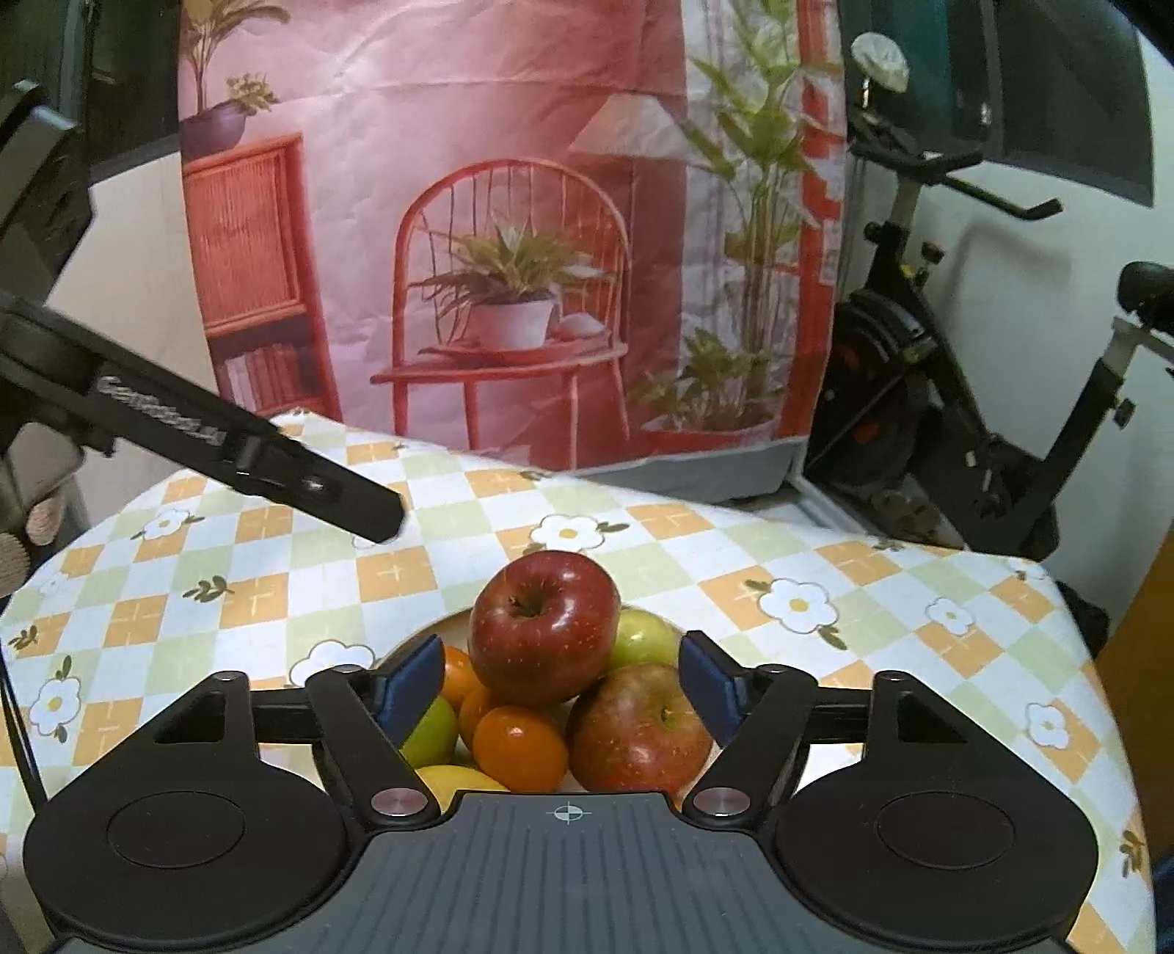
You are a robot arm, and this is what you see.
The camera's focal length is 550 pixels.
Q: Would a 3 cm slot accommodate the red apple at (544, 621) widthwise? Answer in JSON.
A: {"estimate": false}
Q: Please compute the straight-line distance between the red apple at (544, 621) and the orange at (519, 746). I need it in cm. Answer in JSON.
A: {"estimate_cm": 5.1}
